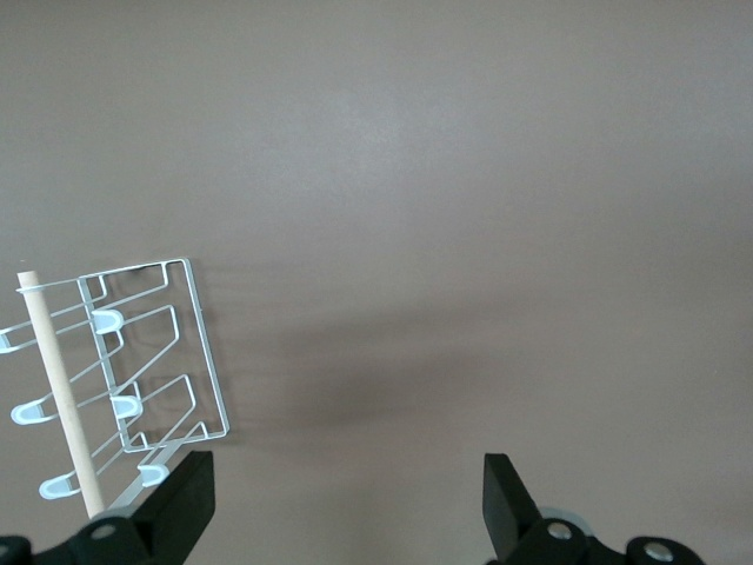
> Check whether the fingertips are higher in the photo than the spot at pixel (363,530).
yes
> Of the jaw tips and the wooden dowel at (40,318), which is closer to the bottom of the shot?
the jaw tips
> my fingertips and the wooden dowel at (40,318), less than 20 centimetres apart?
no
